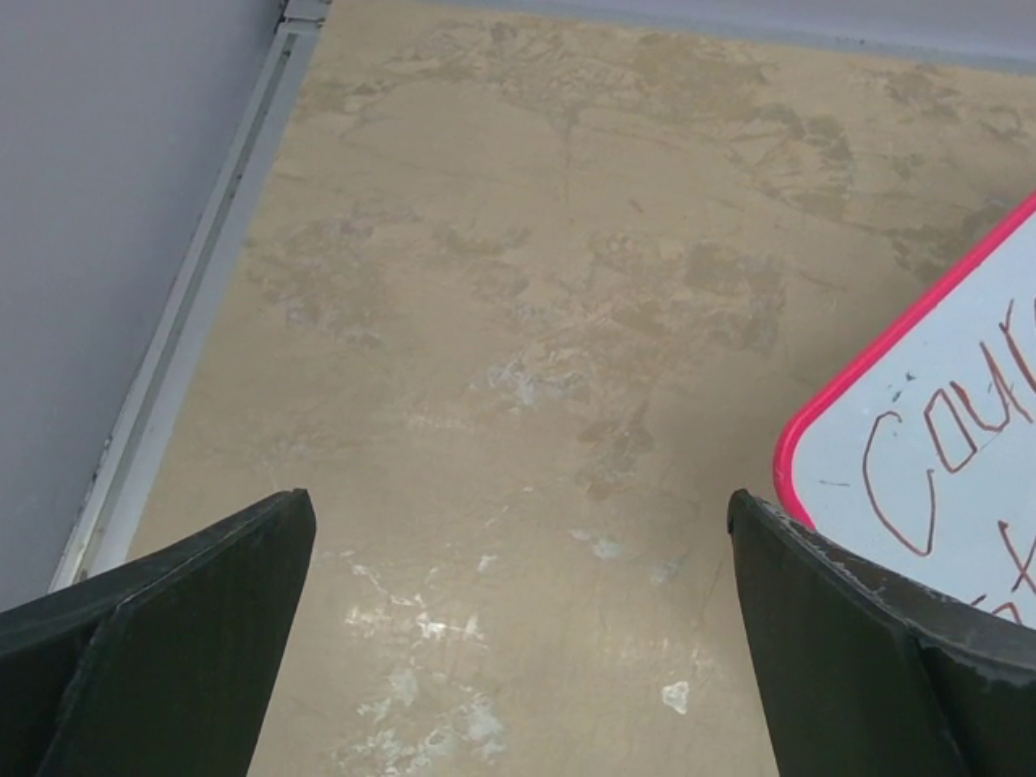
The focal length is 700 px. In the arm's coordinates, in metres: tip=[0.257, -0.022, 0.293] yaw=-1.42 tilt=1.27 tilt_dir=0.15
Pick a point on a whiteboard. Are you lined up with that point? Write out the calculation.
Whiteboard: at (1004, 457)
Going straight down, the gripper lands at: (535, 636)
Error right in the picture ~ 0.209 m
Error up in the picture ~ 0.061 m
Picture right, in the arm's axes = (cos(yaw), sin(yaw)) = (cos(-1.42), sin(-1.42)) = (0.150, -0.989)
Picture up, in the arm's axes = (-sin(yaw), cos(yaw)) = (0.989, 0.150)
Move = error right * picture right + error up * picture up = 0.209 * (0.150, -0.989) + 0.061 * (0.989, 0.150) = (0.092, -0.198) m
Goal = tip + move = (0.257, -0.022) + (0.092, -0.198) = (0.349, -0.220) m
Distance to move = sqrt(0.092**2 + (-0.198)**2) = 0.218 m
Lined up (within 0.02 m)? 0.218 >= 0.02, so no
